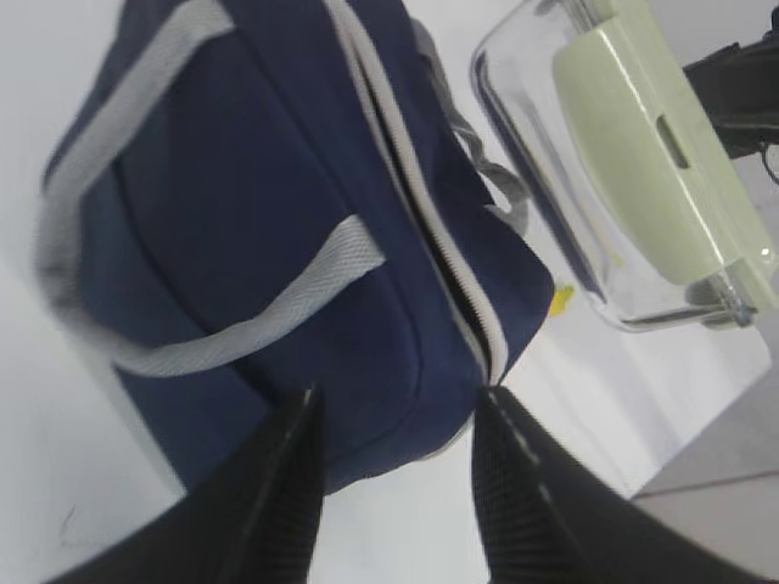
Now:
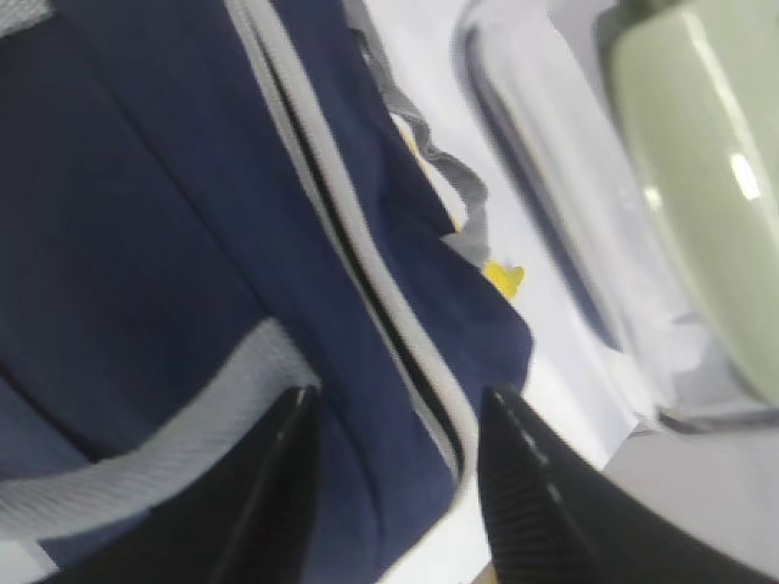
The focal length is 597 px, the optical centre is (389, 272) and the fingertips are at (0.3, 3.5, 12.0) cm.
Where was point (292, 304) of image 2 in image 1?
[369, 211]
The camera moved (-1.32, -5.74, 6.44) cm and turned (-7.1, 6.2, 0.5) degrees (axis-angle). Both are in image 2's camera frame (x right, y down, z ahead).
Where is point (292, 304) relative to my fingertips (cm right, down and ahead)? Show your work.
Same point in image 1: (369, 211)
Lens distortion: small
Without the rotation = (369, 211) rotated by (7.1, -6.2, -0.5) degrees = (302, 134)
Disparity in y = 134 − 304 = -170 px
Pixels from centre = 134 − 272 = -138 px
Depth = (focal length × move down − pixels from centre × move ahead) ÷ disparity = (597 × (-5.74) − (-138) × 6.44) ÷ (-170) = (-3426.78 − (-888.72)) ÷ (-170) = -2538.06 ÷ (-170) = 14.9 cm
Right of the camera = (x − centre x) × depth ÷ focal length = (292 − 389) × 14.9 ÷ 597 = -2.4 cm
Down from the camera = (y − centre y) × depth ÷ focal length = (304 − 272) × 14.9 ÷ 597 = 0.8 cm
From the fingertips = (right, down, depth) − fingertips = (-2.4, 0.8, 14.9) − (0.3, 3.5, 12.0) = (-2.7, -2.7, 2.9) cm
Between the fingers? no
